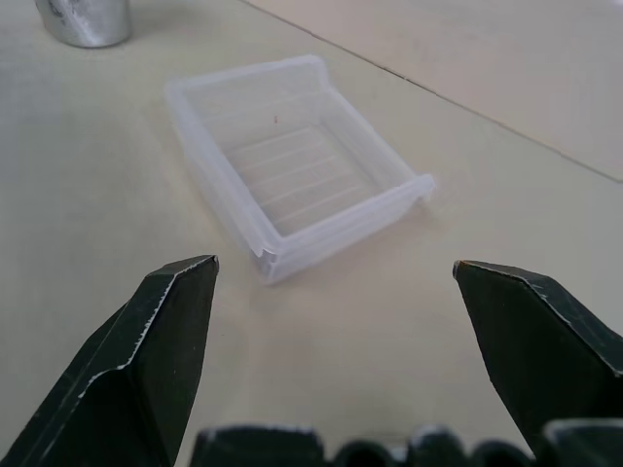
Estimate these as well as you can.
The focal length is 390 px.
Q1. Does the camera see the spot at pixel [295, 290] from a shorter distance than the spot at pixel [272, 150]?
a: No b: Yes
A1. b: Yes

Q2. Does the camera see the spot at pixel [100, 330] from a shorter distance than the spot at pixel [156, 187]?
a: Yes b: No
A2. a: Yes

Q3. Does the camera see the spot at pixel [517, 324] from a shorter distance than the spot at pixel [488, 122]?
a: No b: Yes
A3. b: Yes

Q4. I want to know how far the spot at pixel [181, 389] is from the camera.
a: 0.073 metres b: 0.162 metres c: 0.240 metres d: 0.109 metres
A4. a: 0.073 metres

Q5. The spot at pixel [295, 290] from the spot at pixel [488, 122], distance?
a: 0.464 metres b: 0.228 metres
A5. b: 0.228 metres

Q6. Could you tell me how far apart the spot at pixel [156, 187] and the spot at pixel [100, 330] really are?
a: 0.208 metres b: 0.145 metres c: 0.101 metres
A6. b: 0.145 metres

